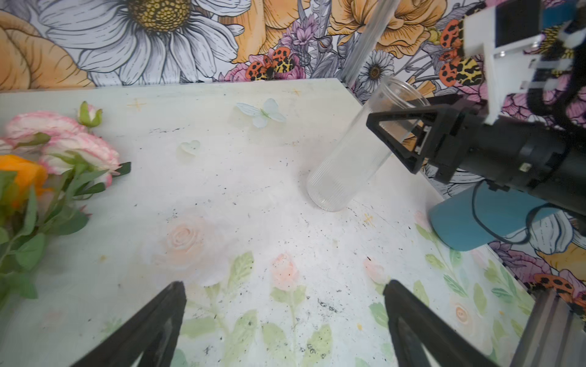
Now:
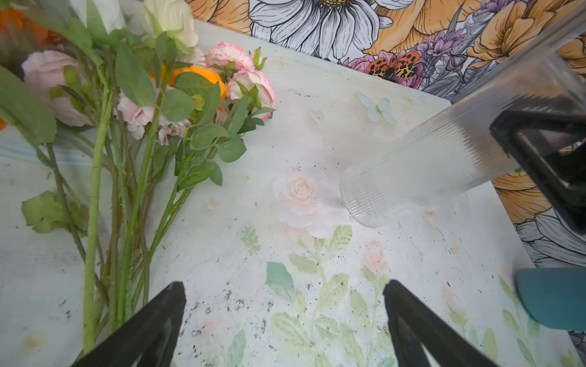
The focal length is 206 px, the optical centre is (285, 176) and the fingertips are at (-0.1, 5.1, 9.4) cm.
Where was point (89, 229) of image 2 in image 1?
out of view
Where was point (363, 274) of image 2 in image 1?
[273, 298]
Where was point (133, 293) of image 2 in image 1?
out of view
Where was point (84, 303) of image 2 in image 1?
out of view
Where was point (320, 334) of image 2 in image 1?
out of view
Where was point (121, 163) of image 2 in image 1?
out of view
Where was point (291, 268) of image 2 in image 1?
[180, 340]
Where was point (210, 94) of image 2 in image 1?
[4, 185]
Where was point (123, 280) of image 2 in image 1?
out of view
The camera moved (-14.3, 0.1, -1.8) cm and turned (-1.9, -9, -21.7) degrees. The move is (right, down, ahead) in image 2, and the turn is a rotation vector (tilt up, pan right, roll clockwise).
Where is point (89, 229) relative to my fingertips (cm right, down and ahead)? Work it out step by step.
Same point in image 1: out of view, so can't triangulate
Depth by eye ≈ 18.0 cm
Right of the camera ≈ -17.2 cm
Down from the camera ≈ 4.3 cm
From the fingertips = (right, down, depth) − fingertips = (-17.2, 4.3, 18.0) − (-0.1, 5.1, 9.4) = (-17.1, -0.8, 8.6) cm
Between the fingers? no
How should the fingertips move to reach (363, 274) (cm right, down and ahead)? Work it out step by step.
Same point in image 1: (273, 298)
Lens distortion: small
Without the rotation = (273, 298) rotated by (1.9, 9, 21.7) degrees = (263, 281)
Shift in x = 263 − 363 = -100 px
Pixels from centre = 263 − 285 = -22 px
Depth = (focal length × move right − pixels from centre × move ahead) / shift = (206 × (-14.3) − (-22) × (-1.8)) / (-100) = (-2945.8 − 39.6) / (-100) = -2985.4 / (-100) = 29.9 cm
Right of the camera ≈ 11.3 cm
Down from the camera ≈ 13.3 cm
From the fingertips = (right, down, depth) − fingertips = (11.3, 13.3, 29.9) − (-0.1, 5.1, 9.4) = (11.4, 8.2, 20.5) cm
Between the fingers? no
